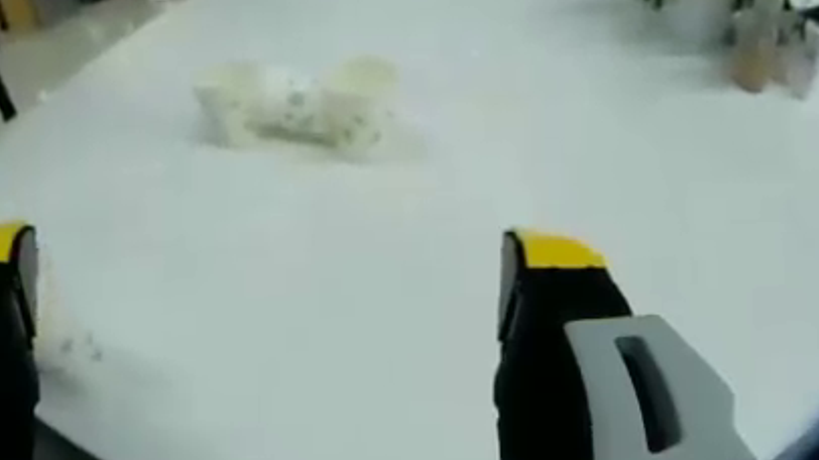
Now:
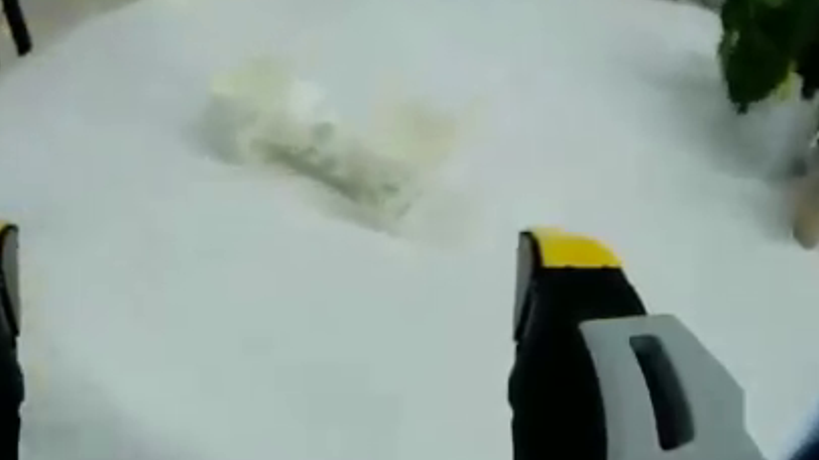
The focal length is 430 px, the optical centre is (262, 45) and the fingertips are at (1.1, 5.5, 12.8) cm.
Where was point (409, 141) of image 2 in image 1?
[364, 82]
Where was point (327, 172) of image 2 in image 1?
[306, 131]
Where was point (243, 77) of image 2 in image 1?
[223, 72]
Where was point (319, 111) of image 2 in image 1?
[292, 83]
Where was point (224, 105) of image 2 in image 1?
[210, 99]
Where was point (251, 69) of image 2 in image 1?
[227, 67]
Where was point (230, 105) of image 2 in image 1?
[216, 97]
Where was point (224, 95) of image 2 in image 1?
[211, 88]
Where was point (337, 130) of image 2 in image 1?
[309, 94]
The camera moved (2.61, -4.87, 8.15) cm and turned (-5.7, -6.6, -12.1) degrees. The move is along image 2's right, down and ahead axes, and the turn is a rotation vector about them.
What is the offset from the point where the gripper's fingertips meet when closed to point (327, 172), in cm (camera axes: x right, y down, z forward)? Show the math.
In image 1: (306, 131)
Lens distortion: small
With the camera's turn undone = (306, 131) rotated by (5.7, 6.6, 12.1) degrees = (341, 101)
Shift in y = 101 - 172 = -71 px
Pixels from centre = 101 - 45 = 56 px
Depth = (focal length * move down - pixels from centre * move ahead) / shift = (430 * (-4.87) - 56 * 8.15) / (-71) = (-2094.1 - 456.4) / (-71) = -2550.5 / (-71) = 35.9 cm
Right of the camera ~ 5.7 cm
Down from the camera ~ 11.1 cm
From the fingertips = (right, down, depth) - fingertips = (5.7, 11.1, 35.9) - (1.1, 5.5, 12.8) = (4.6, 5.6, 23.1) cm
Between the fingers? no
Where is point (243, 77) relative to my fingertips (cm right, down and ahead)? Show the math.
In image 1: (223, 72)
Lens distortion: small
With the camera's turn undone = (223, 72) rotated by (5.7, 6.6, 12.1) degrees = (272, 26)
Shift in y = 26 - 77 = -51 px
Pixels from centre = 26 - 45 = -19 px
Depth = (focal length * move down - pixels from centre * move ahead) / shift = (430 * (-4.87) - (-19) * 8.15) / (-51) = (-2094.1 - (-154.85)) / (-51) = -1939.25 / (-51) = 38.0 cm
Right of the camera = (x - centre x) * depth / focal length = (243 - 262) * 38.0 / 430 = -1.7 cm
Down from the camera = (y - centre y) * depth / focal length = (77 - 45) * 38.0 / 430 = 2.8 cm
From the fingertips = (right, down, depth) - fingertips = (-1.7, 2.8, 38.0) - (1.1, 5.5, 12.8) = (-2.8, -2.7, 25.2) cm
Between the fingers? no
